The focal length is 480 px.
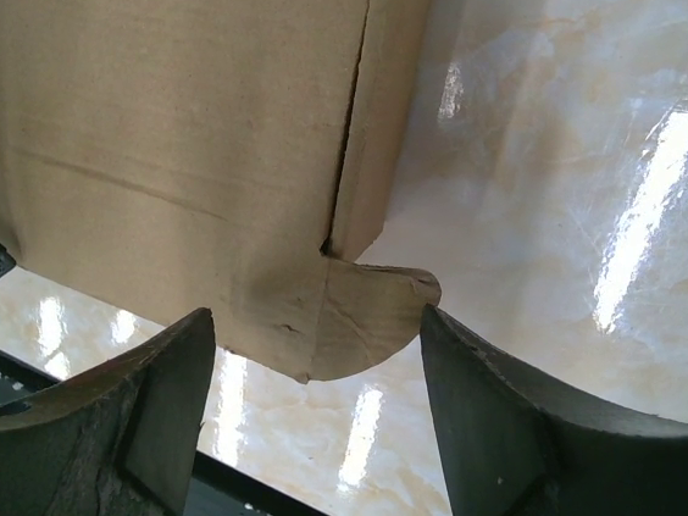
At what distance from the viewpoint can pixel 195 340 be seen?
0.123 m

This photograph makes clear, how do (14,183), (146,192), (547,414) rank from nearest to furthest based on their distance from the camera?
(547,414)
(146,192)
(14,183)

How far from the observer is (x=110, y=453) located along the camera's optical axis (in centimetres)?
7.4

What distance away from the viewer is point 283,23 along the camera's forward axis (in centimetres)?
12.3

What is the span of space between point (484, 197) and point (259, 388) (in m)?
0.147

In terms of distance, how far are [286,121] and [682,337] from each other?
15.1 centimetres

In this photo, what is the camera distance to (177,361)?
10.7 centimetres

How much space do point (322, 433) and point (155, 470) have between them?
0.153m

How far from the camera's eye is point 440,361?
4.91 inches

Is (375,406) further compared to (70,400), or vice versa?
(375,406)

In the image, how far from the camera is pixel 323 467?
0.803 feet

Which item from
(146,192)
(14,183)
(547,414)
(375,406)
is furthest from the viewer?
(375,406)

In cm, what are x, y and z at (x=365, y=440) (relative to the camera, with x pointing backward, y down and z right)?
(-23.0, 8.7, 1.0)

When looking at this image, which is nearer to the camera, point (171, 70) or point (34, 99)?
point (171, 70)

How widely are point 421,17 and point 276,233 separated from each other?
3.27 inches

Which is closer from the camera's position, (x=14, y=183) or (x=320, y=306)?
(x=320, y=306)

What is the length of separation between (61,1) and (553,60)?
0.157m

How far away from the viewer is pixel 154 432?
0.305ft

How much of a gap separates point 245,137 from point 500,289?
0.110 meters

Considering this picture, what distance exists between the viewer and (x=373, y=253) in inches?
7.72

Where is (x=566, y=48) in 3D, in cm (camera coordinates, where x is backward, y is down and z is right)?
(-15.0, -6.6, 7.0)

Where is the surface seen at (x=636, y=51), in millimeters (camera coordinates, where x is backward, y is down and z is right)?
(-144, -62, 88)

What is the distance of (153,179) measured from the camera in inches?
5.97
